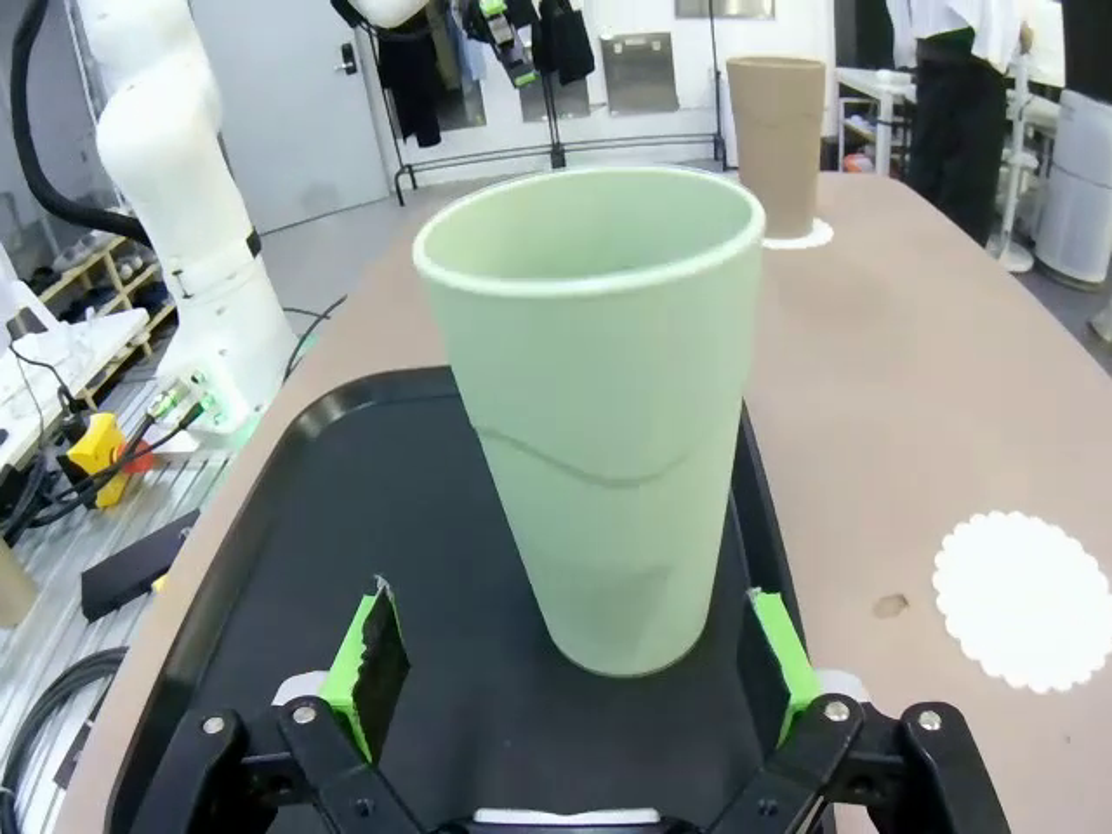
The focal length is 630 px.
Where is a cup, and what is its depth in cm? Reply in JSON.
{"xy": [600, 419], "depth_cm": 13.7}
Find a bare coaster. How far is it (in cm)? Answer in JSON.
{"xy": [1025, 596], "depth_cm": 21.3}
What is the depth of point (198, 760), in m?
0.075
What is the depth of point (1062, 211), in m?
2.005
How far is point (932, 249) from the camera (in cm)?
48.1
